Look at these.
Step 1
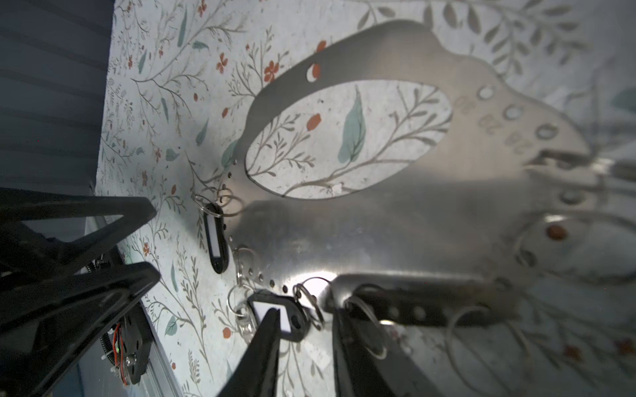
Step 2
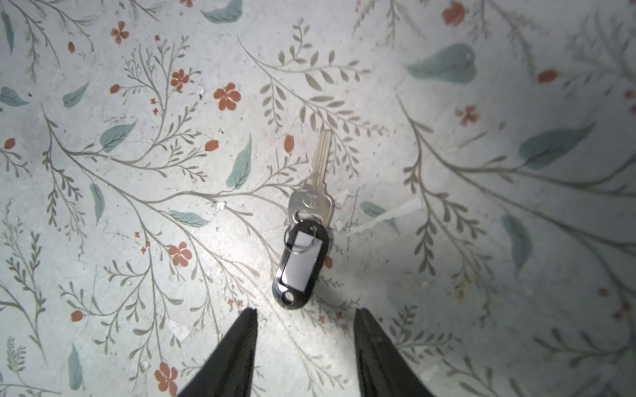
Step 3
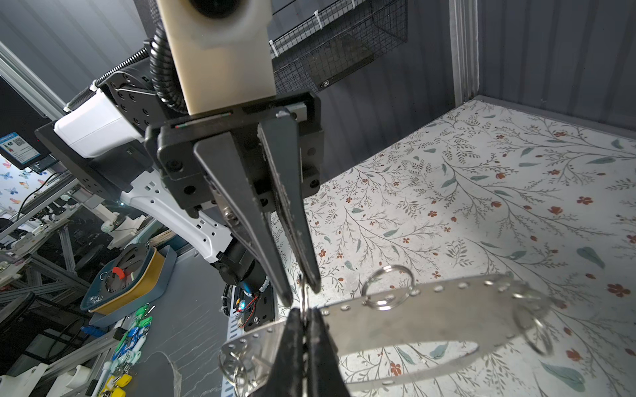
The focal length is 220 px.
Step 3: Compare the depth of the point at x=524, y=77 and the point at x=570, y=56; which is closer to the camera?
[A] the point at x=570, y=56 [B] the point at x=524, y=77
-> A
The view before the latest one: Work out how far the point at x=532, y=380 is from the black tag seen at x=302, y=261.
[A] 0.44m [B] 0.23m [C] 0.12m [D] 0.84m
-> C
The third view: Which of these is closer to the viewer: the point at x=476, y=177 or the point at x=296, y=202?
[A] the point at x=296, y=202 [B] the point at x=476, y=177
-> A
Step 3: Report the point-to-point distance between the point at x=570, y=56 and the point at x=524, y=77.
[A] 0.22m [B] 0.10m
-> B
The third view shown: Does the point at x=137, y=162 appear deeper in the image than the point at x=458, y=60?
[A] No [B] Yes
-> A
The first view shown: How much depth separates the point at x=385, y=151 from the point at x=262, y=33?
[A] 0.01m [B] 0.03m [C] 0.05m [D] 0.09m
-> C
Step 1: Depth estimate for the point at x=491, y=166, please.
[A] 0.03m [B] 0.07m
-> B
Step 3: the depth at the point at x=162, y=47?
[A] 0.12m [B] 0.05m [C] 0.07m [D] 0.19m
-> A
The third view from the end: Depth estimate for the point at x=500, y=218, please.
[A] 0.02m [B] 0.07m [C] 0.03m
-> B
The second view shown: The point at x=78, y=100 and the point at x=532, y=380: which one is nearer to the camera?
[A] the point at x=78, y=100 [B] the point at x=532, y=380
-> B
